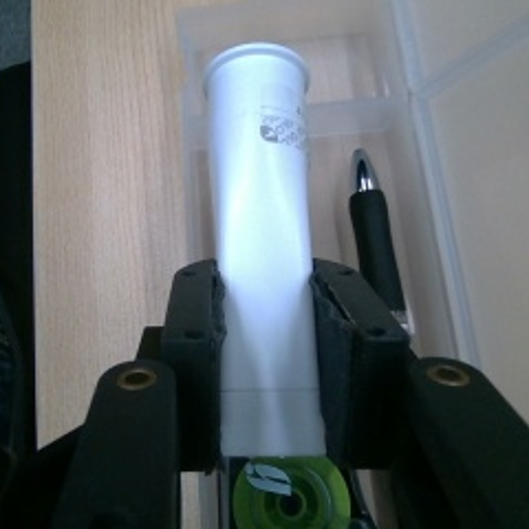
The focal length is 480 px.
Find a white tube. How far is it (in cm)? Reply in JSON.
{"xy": [283, 351], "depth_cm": 9.4}
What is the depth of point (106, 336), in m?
0.156
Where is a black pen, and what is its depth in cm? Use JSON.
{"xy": [366, 201], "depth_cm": 14.8}
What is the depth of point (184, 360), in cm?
7.5
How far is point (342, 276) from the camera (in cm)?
9.6
